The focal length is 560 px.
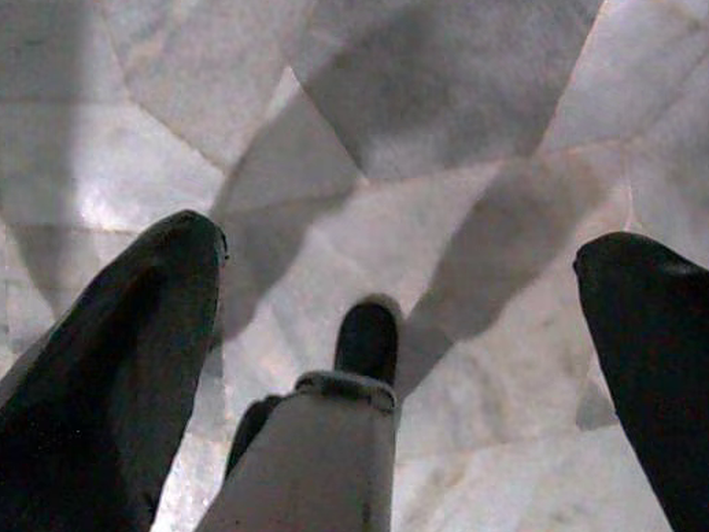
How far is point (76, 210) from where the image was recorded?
65.2 cm

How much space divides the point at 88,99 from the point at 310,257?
32.7 centimetres

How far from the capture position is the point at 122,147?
0.649 metres

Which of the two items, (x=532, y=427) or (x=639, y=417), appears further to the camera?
(x=532, y=427)

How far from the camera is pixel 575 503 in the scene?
2.048ft

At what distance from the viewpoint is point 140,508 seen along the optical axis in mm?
73

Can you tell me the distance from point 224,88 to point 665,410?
2.097 ft

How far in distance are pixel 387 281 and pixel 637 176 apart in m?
0.303

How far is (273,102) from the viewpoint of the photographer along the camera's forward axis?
2.086 feet

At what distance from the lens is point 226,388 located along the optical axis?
63.7 cm

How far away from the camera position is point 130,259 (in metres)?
0.078

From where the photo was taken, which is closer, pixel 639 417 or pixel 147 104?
pixel 639 417

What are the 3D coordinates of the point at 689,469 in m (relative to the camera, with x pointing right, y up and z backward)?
(0.043, -0.026, -0.072)

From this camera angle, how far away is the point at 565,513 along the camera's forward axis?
0.625m

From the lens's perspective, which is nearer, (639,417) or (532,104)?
(639,417)

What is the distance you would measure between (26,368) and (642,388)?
8.0 centimetres

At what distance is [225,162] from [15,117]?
0.264 meters

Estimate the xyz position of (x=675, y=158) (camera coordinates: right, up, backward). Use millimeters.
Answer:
(359, 121, -613)

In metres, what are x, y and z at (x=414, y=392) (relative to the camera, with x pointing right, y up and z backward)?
(0.068, -0.141, -0.631)

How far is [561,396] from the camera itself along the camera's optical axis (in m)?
0.625

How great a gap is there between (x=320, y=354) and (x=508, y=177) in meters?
0.290
